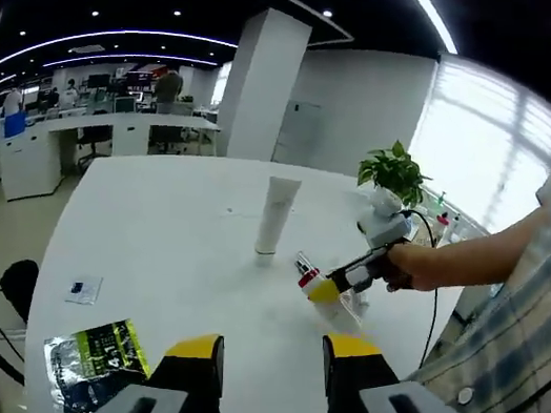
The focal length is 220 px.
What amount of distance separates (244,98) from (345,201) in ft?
6.717

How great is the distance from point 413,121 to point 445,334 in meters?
2.205

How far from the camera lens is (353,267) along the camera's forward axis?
11.50 inches

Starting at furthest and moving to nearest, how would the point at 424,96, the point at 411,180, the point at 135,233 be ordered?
the point at 424,96 > the point at 411,180 > the point at 135,233

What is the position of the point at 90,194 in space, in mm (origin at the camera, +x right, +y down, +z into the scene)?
(-543, -56, 491)

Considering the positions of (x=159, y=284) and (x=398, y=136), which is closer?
(x=159, y=284)

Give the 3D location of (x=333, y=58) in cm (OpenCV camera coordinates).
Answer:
(92.0, -238.3, 286.9)

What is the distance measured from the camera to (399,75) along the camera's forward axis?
2115 mm

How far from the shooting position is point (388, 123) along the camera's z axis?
7.631 feet

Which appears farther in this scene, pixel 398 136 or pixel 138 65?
pixel 138 65

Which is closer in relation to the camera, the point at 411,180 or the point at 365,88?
the point at 411,180

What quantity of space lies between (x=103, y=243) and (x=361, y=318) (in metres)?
0.547

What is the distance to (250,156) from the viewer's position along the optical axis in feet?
9.574

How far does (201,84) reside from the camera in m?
5.440

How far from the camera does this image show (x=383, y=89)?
2323 millimetres

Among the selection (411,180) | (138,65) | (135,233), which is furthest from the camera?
(138,65)

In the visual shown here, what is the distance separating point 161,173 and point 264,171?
0.507 m

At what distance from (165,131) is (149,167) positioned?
95.27 inches

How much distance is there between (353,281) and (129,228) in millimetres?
464

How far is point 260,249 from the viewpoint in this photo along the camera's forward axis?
429 millimetres

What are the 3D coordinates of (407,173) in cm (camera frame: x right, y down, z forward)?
(64.1, -17.7, 94.2)

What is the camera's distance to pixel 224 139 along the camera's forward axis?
276.0 cm

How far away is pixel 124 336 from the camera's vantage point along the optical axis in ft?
0.691
